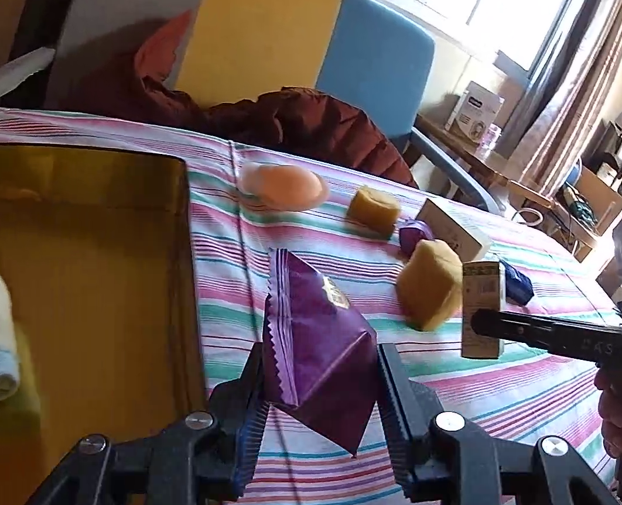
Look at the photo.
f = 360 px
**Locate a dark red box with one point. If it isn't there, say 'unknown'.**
unknown

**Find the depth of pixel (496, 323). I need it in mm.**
The camera is 221 mm from pixel (496, 323).

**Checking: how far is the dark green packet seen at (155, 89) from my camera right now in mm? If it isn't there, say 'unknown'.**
unknown

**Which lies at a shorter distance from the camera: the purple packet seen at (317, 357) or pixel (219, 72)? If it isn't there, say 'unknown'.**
That's the purple packet seen at (317, 357).

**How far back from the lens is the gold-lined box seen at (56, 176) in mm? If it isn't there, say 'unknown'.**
Around 238 mm.

